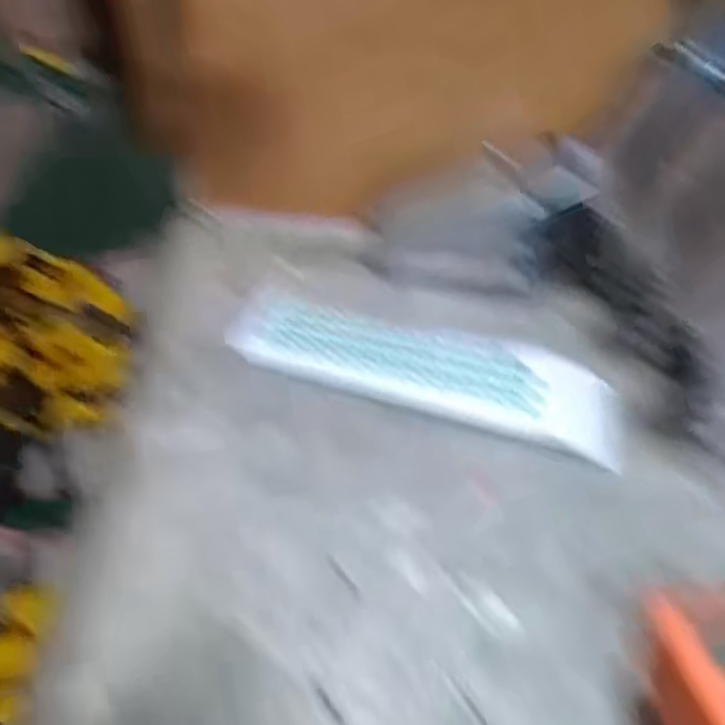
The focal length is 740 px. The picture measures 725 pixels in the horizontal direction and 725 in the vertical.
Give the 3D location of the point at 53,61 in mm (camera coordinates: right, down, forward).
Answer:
(-930, -904, 2239)

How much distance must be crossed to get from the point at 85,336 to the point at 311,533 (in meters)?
1.120

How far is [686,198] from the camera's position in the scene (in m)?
0.434

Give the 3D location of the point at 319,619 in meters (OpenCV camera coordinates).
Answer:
(-0.019, 0.112, 0.324)

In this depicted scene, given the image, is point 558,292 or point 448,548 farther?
point 558,292

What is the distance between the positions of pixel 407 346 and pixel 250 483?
0.135 meters

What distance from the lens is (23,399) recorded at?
1303mm

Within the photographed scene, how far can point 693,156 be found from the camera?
431 mm

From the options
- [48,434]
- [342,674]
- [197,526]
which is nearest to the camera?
[342,674]

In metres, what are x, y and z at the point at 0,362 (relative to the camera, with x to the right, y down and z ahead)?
(-0.626, 0.001, 1.287)

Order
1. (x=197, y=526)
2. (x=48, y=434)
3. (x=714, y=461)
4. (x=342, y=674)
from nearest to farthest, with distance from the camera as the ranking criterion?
1. (x=342, y=674)
2. (x=197, y=526)
3. (x=714, y=461)
4. (x=48, y=434)

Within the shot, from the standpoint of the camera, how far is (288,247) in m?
0.539

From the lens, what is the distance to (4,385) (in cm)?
129.1

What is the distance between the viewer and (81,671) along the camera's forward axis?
286mm

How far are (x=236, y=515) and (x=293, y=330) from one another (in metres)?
0.135

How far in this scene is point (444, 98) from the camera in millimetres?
592

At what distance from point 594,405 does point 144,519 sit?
0.265 meters

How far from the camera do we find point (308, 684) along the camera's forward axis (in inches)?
11.79

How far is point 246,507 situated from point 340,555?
51 mm

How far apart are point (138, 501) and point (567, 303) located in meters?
0.299

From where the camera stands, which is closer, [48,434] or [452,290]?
[452,290]

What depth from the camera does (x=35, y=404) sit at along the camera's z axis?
4.296ft
